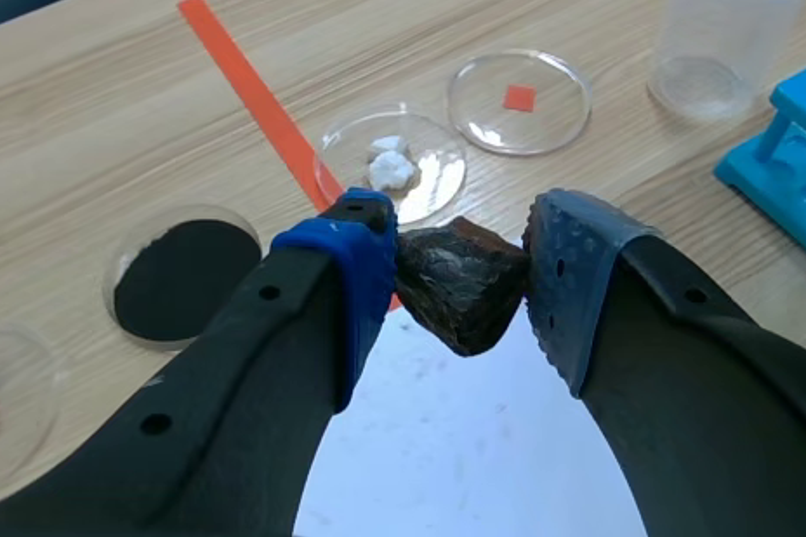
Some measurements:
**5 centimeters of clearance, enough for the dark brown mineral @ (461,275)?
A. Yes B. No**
A. Yes

